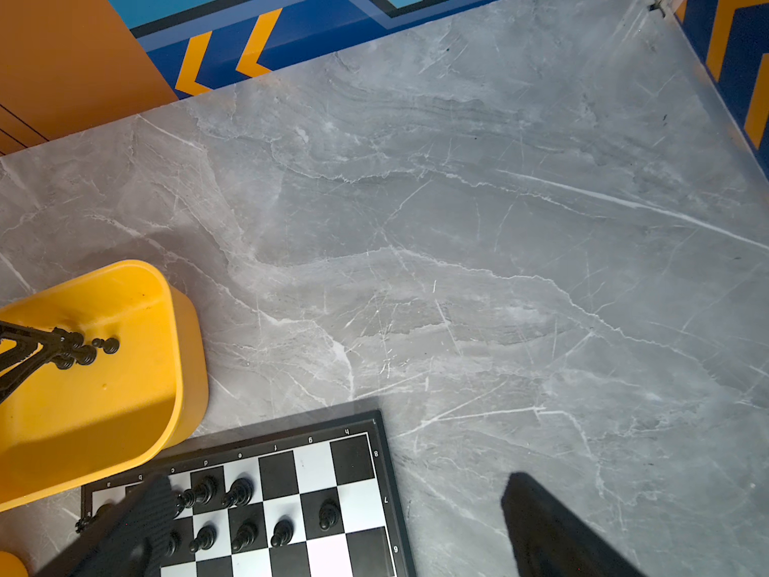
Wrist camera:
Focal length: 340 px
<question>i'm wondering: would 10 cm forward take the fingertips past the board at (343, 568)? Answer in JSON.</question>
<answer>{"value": true}</answer>
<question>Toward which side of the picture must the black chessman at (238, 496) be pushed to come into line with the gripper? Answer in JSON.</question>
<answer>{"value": "right"}</answer>
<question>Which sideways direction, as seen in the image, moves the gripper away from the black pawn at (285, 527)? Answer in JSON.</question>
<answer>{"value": "right"}</answer>
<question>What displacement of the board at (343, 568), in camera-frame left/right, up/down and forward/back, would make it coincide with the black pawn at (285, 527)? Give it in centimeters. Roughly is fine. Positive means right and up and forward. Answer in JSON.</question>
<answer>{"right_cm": -5, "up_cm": 2, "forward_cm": 1}</answer>
